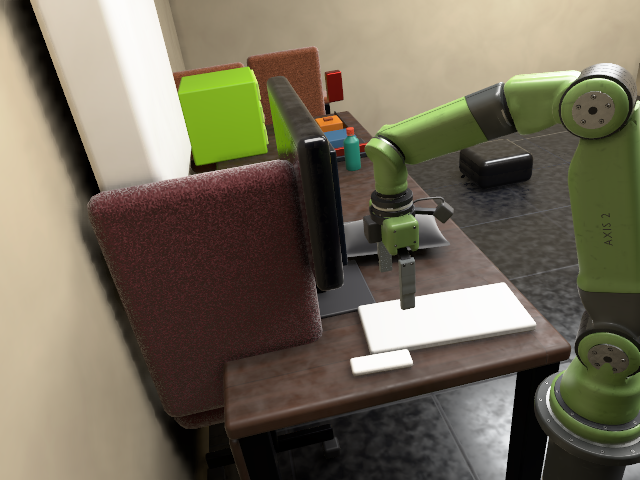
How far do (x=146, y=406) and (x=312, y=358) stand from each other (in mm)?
425

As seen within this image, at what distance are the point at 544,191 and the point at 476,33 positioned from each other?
176.9 cm

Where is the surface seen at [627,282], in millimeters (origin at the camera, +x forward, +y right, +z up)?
(612, 377, -52)

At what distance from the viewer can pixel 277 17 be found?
157.50 inches

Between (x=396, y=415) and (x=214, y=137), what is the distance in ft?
4.88

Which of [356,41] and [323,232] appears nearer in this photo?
[323,232]

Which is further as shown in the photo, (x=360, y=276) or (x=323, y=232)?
(x=360, y=276)

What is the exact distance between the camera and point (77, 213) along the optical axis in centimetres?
101.5

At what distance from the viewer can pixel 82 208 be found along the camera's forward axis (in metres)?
1.05

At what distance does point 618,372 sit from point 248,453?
78.0 cm

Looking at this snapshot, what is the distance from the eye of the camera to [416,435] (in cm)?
185.1

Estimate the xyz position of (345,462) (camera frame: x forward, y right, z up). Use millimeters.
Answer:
(1788, 91, -797)

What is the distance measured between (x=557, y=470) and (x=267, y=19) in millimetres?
3925

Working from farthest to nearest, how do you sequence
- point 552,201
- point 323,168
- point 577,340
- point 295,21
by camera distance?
point 295,21
point 552,201
point 323,168
point 577,340

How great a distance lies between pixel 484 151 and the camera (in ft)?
11.69

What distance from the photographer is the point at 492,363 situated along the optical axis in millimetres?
1117

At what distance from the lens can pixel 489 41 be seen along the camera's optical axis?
441.9 centimetres

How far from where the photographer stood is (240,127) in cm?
238.7

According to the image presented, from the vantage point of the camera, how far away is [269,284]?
1.14m

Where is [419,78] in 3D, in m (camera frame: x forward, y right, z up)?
(4.458, 0.889, 1.442)

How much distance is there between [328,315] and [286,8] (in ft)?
11.07

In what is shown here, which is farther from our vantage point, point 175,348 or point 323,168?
point 175,348

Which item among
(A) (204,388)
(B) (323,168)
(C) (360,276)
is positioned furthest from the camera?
(C) (360,276)
